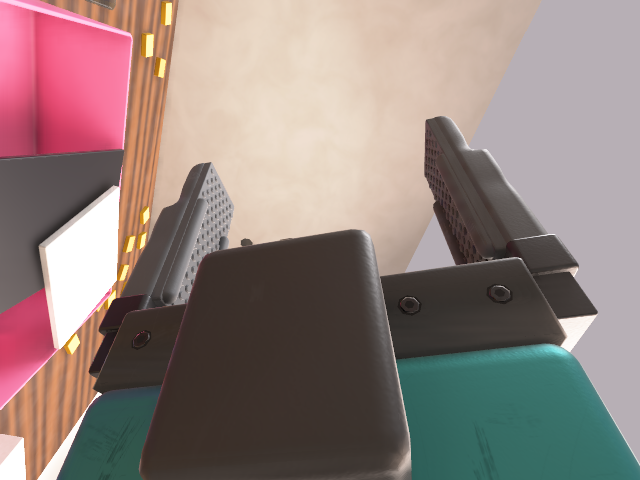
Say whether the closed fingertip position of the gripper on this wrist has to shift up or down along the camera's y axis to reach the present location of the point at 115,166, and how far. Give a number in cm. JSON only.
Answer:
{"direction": "up", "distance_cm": 8.3}

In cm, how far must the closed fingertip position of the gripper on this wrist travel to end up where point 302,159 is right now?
302.6

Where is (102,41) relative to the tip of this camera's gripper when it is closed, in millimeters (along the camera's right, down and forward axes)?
(-320, -258, 332)

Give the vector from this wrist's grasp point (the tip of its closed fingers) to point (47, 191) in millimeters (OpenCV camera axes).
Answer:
(-322, -23, 236)

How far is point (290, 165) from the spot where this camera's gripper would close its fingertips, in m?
3.043

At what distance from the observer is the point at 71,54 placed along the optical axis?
492 millimetres

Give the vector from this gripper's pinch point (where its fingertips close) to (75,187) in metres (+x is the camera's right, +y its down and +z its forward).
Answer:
(-0.326, -0.036, 0.287)

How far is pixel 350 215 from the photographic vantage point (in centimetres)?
333.8

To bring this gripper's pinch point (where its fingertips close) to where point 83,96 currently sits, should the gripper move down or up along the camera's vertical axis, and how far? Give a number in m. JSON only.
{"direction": "up", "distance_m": 0.190}

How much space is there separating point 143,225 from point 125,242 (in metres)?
0.127

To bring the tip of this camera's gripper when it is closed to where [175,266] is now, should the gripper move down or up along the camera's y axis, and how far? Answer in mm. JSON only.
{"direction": "down", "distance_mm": 42}

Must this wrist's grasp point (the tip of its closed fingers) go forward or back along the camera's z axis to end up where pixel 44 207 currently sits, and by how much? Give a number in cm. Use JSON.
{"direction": "forward", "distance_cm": 23.9}

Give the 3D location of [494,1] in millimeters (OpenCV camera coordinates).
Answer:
(1374, -1878, 2608)

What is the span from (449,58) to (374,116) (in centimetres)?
75.1

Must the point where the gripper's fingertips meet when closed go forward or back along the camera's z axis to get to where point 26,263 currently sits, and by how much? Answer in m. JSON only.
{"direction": "forward", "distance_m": 0.236}

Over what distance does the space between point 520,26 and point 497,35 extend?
0.608 feet

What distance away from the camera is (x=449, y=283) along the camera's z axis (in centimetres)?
7.0

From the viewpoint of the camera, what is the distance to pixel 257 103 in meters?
2.877

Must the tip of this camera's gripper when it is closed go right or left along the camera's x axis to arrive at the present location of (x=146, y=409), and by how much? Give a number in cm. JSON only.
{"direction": "left", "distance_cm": 3.4}

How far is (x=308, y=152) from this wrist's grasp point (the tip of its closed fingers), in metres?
3.014
